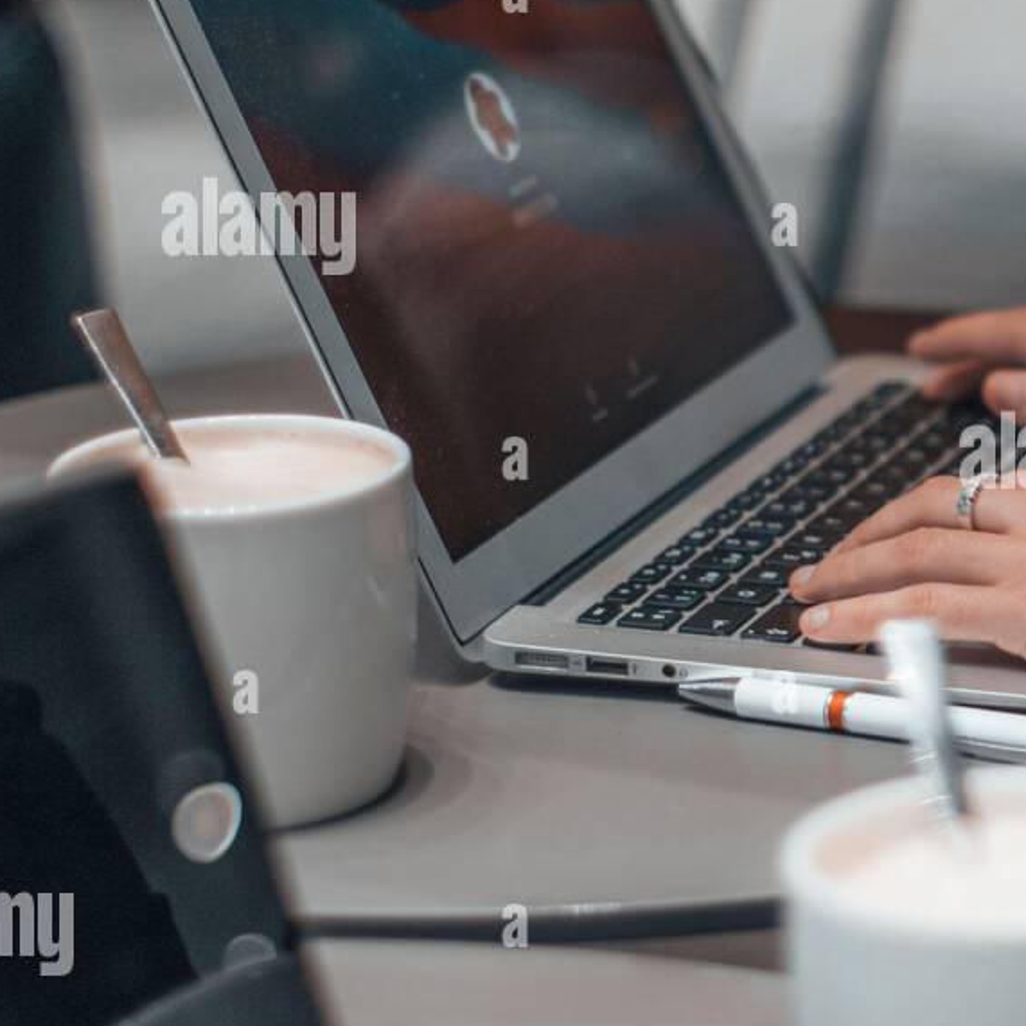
Identify the one closer to the camera: the white pen or the laptop located at <559, 261>.
=> white pen
Estimate depth: the laptop keyboard. Answer in mm.
=> 1167
Let me check the distance from the laptop keyboard located at <789, 523> to the white pen located at <895, 719>. Answer in mm.
=> 164
